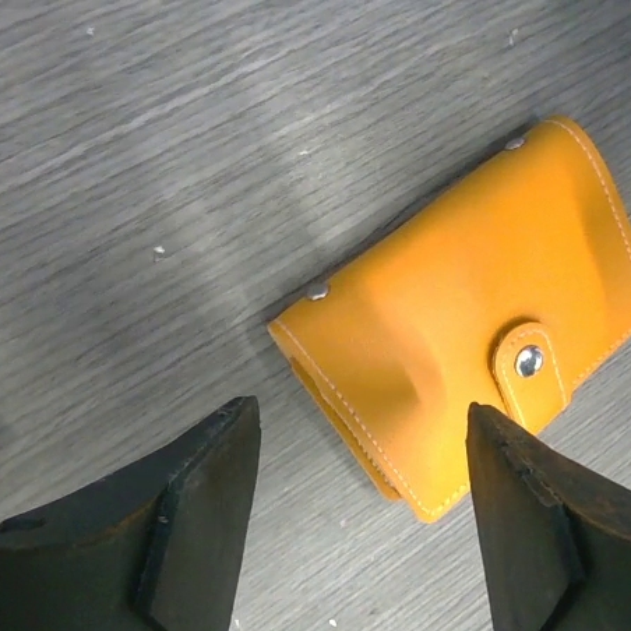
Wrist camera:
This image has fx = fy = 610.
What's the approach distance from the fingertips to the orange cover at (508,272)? about 4.0 cm
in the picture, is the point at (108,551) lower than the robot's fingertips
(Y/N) Y
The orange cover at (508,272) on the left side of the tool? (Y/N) N
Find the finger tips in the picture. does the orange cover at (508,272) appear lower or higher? higher
